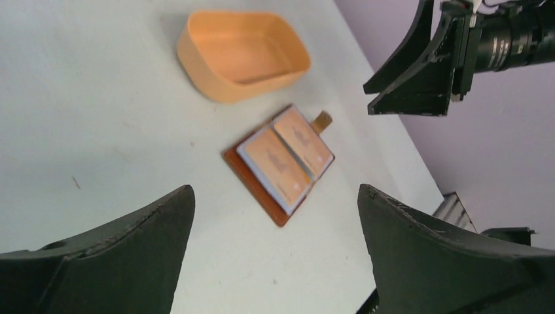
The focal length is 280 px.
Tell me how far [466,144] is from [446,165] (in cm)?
6.7

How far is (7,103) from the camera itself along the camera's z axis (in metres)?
0.205

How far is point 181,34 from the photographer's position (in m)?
0.300

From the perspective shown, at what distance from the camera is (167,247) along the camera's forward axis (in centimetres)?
11.1

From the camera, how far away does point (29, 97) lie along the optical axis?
0.704ft

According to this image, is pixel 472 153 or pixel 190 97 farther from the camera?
pixel 472 153

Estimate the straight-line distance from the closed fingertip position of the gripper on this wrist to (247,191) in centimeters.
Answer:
15.9

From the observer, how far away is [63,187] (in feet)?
0.673

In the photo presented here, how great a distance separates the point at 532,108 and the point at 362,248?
1.535ft

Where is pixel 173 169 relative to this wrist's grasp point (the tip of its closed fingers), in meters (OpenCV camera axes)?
(-0.098, -0.007, 0.113)

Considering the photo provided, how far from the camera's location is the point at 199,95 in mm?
317

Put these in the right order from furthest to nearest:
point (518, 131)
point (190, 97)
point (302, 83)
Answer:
point (518, 131) → point (302, 83) → point (190, 97)

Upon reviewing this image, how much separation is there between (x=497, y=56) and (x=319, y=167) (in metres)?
0.220

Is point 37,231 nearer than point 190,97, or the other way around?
point 37,231

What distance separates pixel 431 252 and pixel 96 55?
306 millimetres

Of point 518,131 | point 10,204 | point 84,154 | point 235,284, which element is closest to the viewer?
point 10,204

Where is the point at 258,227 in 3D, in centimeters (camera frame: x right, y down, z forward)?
(-2.1, 7.3, 29.5)

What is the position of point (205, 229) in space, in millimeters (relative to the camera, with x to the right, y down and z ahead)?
(-68, 66, 258)

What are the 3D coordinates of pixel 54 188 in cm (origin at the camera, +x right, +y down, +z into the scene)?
(-16.2, 2.2, 20.1)

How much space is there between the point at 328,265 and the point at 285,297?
0.075 metres

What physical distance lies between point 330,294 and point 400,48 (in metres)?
0.302

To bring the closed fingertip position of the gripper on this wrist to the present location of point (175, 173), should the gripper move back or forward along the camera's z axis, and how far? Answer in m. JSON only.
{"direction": "forward", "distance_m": 0.113}

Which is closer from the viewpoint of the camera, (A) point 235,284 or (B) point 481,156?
(A) point 235,284

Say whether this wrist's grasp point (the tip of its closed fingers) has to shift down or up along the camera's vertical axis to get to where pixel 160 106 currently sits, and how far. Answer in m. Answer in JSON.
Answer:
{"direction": "up", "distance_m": 0.069}

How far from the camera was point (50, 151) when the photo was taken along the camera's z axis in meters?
0.209

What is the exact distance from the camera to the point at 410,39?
1.070 feet

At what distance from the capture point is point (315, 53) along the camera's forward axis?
526 millimetres
